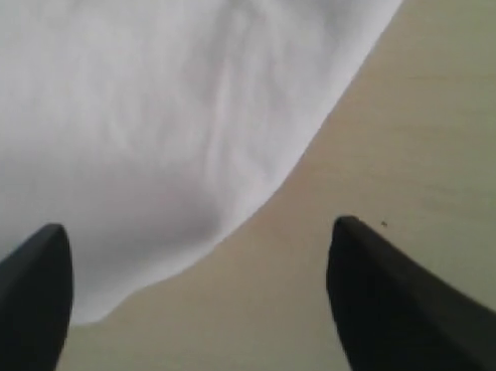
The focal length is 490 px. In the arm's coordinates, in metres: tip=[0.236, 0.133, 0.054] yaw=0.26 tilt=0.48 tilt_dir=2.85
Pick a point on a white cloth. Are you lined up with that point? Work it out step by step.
White cloth: at (116, 71)
Spot straight below the gripper: (251, 217)
Offset right in the picture ≈ -0.050 m
Offset up in the picture ≈ 0.045 m
Picture right, in the arm's axes = (cos(yaw), sin(yaw)) = (cos(0.26), sin(0.26)) = (0.966, 0.257)
Picture up, in the arm's axes = (-sin(yaw), cos(yaw)) = (-0.257, 0.966)
Move = offset right × picture right + offset up × picture up = -0.050 × (0.966, 0.257) + 0.045 × (-0.257, 0.966) = (-0.060, 0.031) m
Goal = tip + move = (0.236, 0.133) + (-0.060, 0.031) = (0.176, 0.164) m
Length of the move = √((-0.060)² + 0.031²) = 0.068 m
Lined up (within 0.02 m)? 0.068 ≥ 0.02, so no
